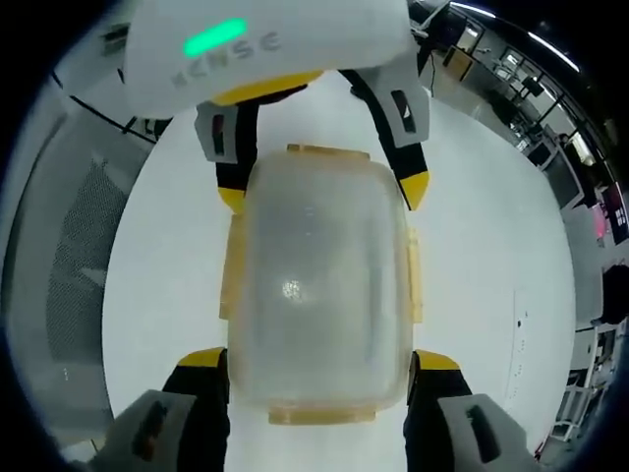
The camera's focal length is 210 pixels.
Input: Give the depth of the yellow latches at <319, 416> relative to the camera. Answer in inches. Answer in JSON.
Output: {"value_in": 4.0}
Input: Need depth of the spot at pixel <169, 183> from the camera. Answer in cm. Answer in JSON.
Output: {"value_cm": 20.2}
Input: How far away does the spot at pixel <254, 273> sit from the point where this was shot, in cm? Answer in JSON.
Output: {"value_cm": 11.3}
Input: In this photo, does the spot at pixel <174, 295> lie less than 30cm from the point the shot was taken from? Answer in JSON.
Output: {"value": true}
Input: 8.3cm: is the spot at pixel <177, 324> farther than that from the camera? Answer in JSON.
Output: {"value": true}
